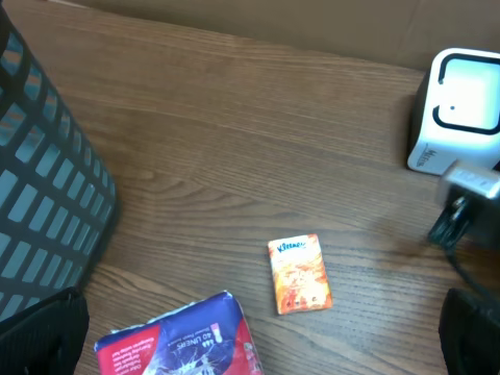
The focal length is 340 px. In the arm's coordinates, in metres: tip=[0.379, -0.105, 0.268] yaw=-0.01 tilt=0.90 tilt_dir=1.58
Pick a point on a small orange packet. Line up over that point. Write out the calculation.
Small orange packet: at (296, 260)
Going straight down, the gripper lands at: (262, 338)
Error right in the picture: about 0.034 m
Error up in the picture: about 0.072 m
Picture right, in the arm's axes = (cos(yaw), sin(yaw)) = (cos(-0.01), sin(-0.01)) = (1.000, -0.010)
Picture up, in the arm's axes = (-sin(yaw), cos(yaw)) = (0.010, 1.000)
Move = error right * picture right + error up * picture up = 0.034 * (1.000, -0.010) + 0.072 * (0.010, 1.000) = (0.035, 0.072) m
New position = tip + move = (0.379, -0.105) + (0.035, 0.072) = (0.414, -0.033) m
Distance to move = sqrt(0.035^2 + 0.072^2) = 0.080 m
Lined up before the move (within 0.02 m)? 0.080 >= 0.02, so no
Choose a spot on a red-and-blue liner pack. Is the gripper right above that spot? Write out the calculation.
Red-and-blue liner pack: at (195, 342)
Going straight down, the gripper lands at: (262, 338)
Error right in the picture: about -0.058 m
Error up in the picture: about -0.005 m
Picture right, in the arm's axes = (cos(yaw), sin(yaw)) = (cos(-0.01), sin(-0.01)) = (1.000, -0.010)
Picture up, in the arm's axes = (-sin(yaw), cos(yaw)) = (0.010, 1.000)
Move = error right * picture right + error up * picture up = -0.058 * (1.000, -0.010) + (-0.005) * (0.010, 1.000) = (-0.058, -0.004) m
New position = tip + move = (0.379, -0.105) + (-0.058, -0.004) = (0.321, -0.109) m
Distance to move = sqrt((-0.058)^2 + (-0.004)^2) = 0.058 m
Lined up (within 0.02 m)? 0.058 >= 0.02, so no
